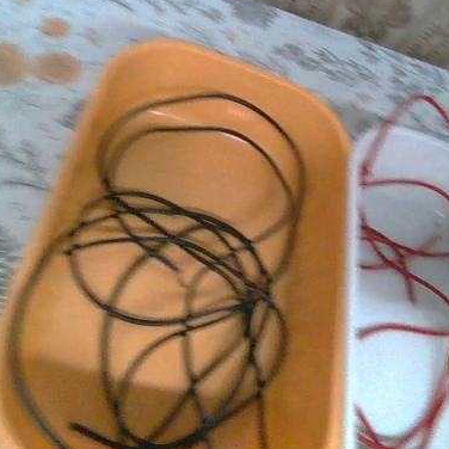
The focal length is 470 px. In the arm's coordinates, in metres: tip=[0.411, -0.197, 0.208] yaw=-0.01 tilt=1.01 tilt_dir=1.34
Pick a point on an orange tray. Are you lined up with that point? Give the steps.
Orange tray: at (216, 173)
Spot straight below the gripper: (101, 407)
Offset right in the picture ≈ 0.063 m
Offset up in the picture ≈ 0.151 m
Picture right, in the arm's axes = (cos(yaw), sin(yaw)) = (cos(-0.01), sin(-0.01)) = (1.000, -0.010)
Picture up, in the arm's axes = (-sin(yaw), cos(yaw)) = (0.010, 1.000)
Move = offset right · picture right + offset up · picture up = 0.063 · (1.000, -0.010) + 0.151 · (0.010, 1.000) = (0.065, 0.150) m
New position = tip + move = (0.411, -0.197) + (0.065, 0.150) = (0.476, -0.047) m
Distance to move = √(0.065² + 0.150²) = 0.163 m
Lined up (within 0.02 m)? 0.163 ≥ 0.02, so no
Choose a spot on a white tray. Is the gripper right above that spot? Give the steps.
White tray: at (397, 369)
Spot straight below the gripper: (101, 407)
Offset right in the picture ≈ 0.191 m
Offset up in the picture ≈ 0.026 m
Picture right, in the arm's axes = (cos(yaw), sin(yaw)) = (cos(-0.01), sin(-0.01)) = (1.000, -0.010)
Picture up, in the arm's axes = (-sin(yaw), cos(yaw)) = (0.010, 1.000)
Move = offset right · picture right + offset up · picture up = 0.191 · (1.000, -0.010) + 0.026 · (0.010, 1.000) = (0.191, 0.024) m
New position = tip + move = (0.411, -0.197) + (0.191, 0.024) = (0.602, -0.173) m
Distance to move = √(0.191² + 0.024²) = 0.193 m
Lined up (within 0.02 m)? 0.193 ≥ 0.02, so no
